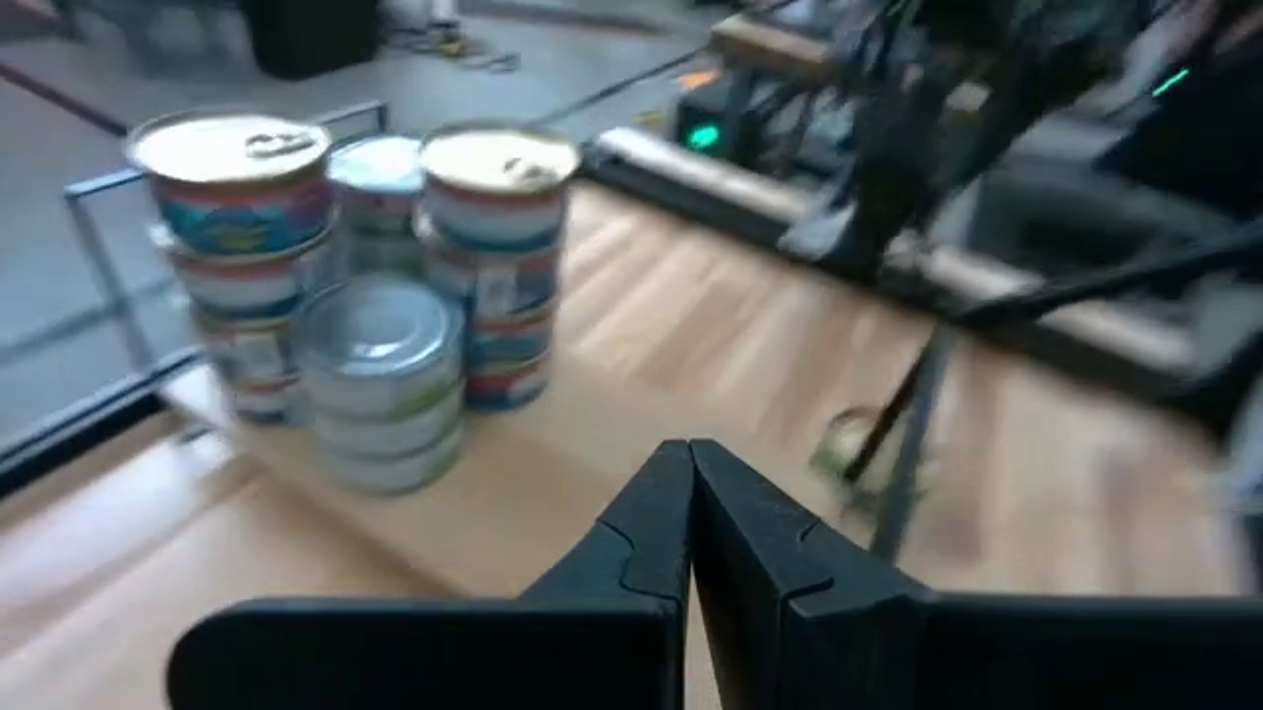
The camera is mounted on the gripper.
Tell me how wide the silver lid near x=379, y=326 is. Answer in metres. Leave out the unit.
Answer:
0.078
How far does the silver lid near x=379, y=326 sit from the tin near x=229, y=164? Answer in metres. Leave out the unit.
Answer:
0.100
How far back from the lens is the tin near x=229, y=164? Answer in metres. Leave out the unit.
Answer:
0.298
